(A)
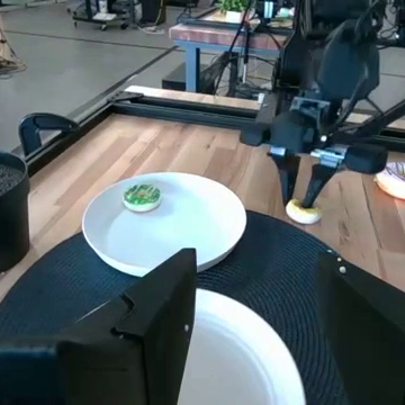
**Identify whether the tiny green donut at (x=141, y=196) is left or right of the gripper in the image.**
left

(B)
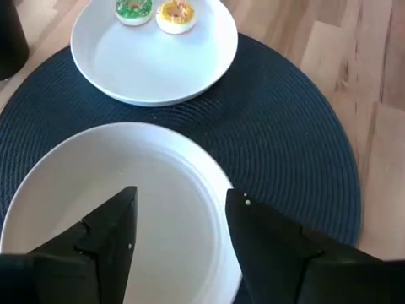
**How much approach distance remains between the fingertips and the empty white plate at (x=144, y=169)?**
0.151 m

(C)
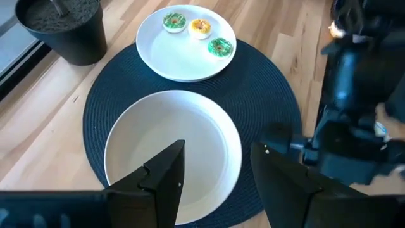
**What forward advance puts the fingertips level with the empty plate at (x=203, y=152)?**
0.190 m

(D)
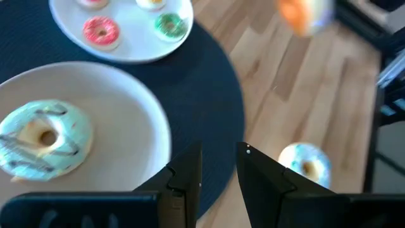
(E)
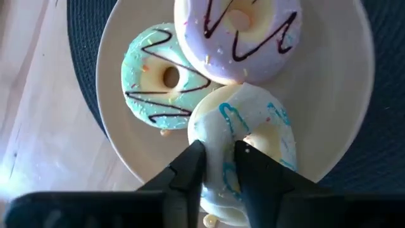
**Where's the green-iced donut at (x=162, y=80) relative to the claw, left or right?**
left

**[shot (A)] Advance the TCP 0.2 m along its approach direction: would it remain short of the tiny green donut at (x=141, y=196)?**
yep

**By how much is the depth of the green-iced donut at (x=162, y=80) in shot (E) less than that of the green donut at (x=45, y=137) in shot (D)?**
0.059 m

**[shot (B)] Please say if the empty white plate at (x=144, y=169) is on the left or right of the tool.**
left

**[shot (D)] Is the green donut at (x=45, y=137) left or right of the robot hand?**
left

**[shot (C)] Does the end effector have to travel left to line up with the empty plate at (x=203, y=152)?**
yep

